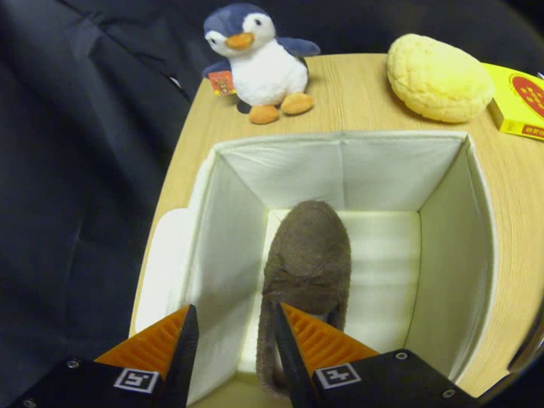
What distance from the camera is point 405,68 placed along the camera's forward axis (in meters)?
0.272

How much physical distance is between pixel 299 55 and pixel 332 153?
0.257m

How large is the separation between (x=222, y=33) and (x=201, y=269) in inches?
13.12

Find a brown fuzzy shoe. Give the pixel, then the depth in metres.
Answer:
(307, 257), 0.239 metres

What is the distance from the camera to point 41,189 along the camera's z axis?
1.418ft

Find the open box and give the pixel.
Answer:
[457, 228]

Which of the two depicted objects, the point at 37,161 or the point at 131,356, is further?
the point at 37,161

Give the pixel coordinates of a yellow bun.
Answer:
(438,78)

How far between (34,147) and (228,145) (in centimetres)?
60.2

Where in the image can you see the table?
(534, 180)

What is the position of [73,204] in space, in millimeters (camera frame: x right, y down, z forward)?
(-526, 0, 525)

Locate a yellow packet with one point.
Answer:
(534, 107)

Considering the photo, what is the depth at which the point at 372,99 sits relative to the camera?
378 mm

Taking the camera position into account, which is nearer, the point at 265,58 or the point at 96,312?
the point at 265,58

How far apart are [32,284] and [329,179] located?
69.0 cm

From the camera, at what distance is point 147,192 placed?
792mm

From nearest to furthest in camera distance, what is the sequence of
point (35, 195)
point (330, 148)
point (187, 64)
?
1. point (330, 148)
2. point (35, 195)
3. point (187, 64)

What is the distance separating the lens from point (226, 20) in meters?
0.248

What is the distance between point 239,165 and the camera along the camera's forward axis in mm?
219

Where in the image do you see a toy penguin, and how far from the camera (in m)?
[257, 65], 0.329 m

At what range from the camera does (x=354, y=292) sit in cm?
27.3

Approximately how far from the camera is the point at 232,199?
8.92 inches

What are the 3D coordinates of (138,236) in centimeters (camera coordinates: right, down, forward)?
(-43.2, 12.3, 73.4)
